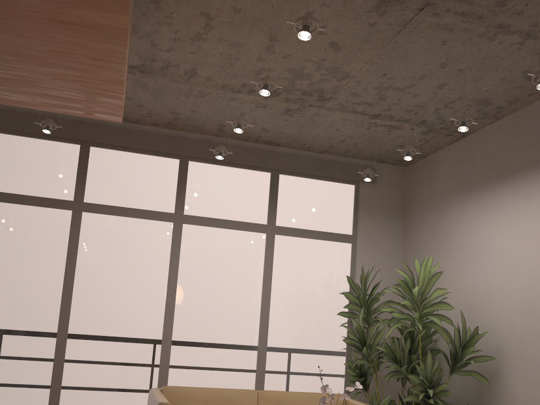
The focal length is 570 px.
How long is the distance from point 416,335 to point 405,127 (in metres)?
2.01

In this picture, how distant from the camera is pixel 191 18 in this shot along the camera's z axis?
4005 millimetres

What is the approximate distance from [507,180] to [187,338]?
11.3 ft

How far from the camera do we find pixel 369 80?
15.5 feet

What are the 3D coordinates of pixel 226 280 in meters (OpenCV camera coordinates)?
(-0.47, 0.84, 6.08)

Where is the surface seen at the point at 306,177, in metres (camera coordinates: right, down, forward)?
(0.41, -0.28, 6.56)

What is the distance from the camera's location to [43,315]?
553 cm

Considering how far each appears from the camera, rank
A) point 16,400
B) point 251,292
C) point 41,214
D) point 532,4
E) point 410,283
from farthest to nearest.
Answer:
point 251,292, point 41,214, point 16,400, point 410,283, point 532,4

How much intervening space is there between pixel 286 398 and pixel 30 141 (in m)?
3.57

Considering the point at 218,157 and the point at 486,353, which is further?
the point at 218,157

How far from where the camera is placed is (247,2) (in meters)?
3.76

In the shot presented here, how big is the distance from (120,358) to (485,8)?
174 inches

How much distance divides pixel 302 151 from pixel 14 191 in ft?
10.1

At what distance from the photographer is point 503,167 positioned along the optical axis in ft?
17.0

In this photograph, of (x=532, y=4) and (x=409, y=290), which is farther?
(x=409, y=290)

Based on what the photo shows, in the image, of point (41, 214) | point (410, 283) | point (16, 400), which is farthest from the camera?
point (41, 214)

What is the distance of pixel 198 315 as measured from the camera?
234 inches

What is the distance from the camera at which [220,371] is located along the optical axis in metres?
5.88

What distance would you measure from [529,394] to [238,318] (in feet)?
9.48

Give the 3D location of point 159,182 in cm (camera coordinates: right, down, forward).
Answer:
(-117, -21, 610)

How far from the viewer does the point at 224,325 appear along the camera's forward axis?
5991 mm

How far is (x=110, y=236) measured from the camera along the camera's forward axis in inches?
230

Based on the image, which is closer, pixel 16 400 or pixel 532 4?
pixel 532 4
